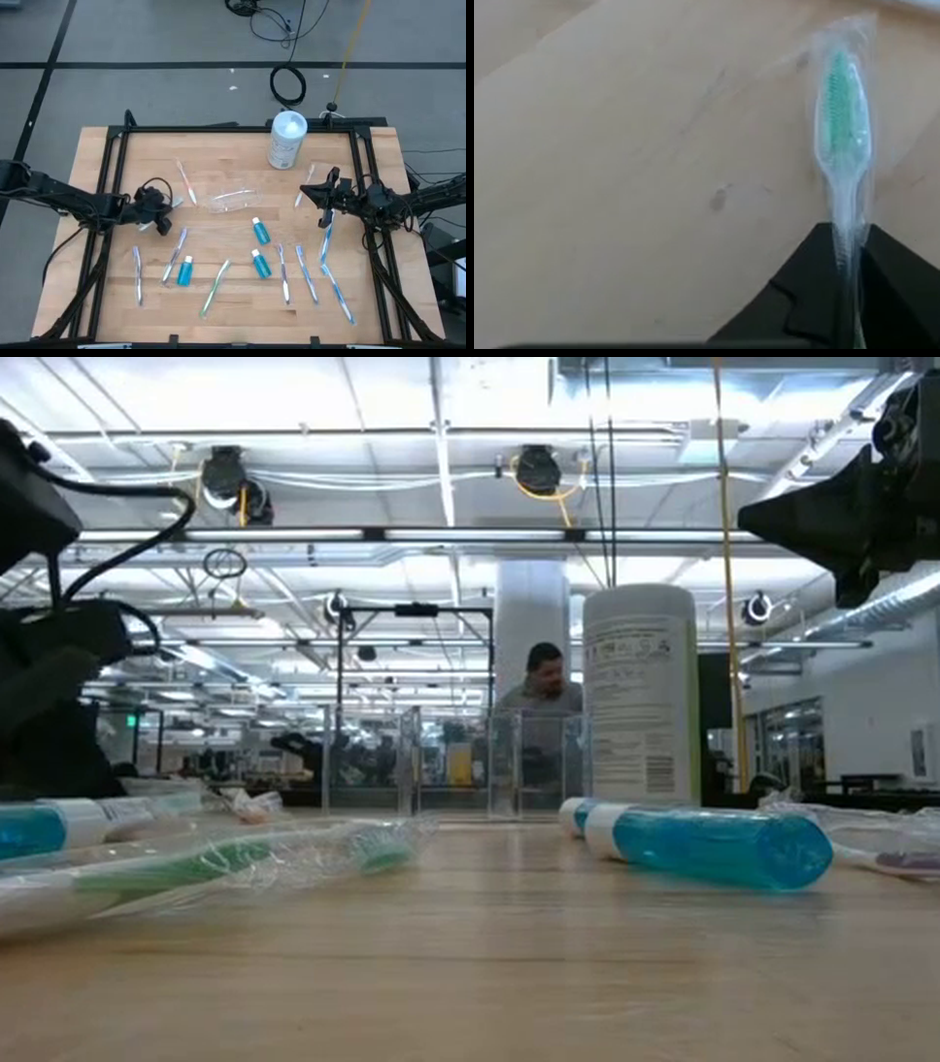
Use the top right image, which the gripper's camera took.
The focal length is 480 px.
camera proximity pixel [476, 56] vs pixel [893, 265]: Pixel [893, 265].
how much farther the green toothbrush at [840, 121] is than pixel [834, 327]: 54 mm.
distance camera to pixel [668, 58]: 130 mm.
pixel [733, 209] → the green toothbrush at [840, 121] length: 34 mm.
pixel [733, 209] distance from lens: 114 mm.
pixel [609, 62] depth from viewpoint: 131 mm.
pixel [497, 35] observed depth: 135 mm.
